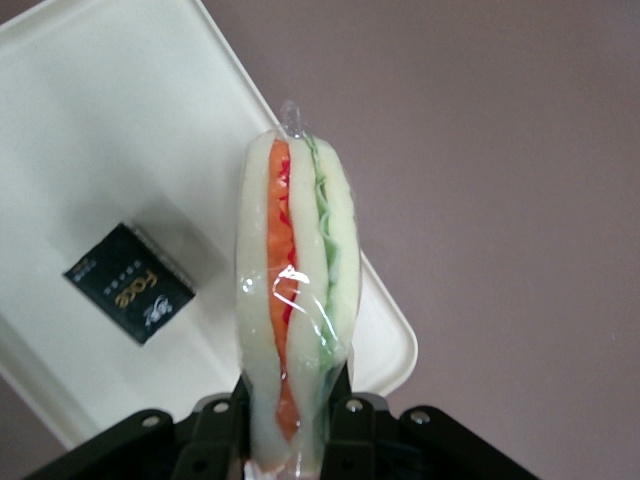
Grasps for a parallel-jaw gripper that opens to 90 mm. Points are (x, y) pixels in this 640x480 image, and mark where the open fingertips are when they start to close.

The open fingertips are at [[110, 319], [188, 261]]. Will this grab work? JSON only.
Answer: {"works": true}

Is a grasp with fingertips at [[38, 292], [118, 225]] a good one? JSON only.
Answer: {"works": false, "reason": "finger_hits_object"}

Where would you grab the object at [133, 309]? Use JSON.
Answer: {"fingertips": [[101, 315], [175, 245]]}

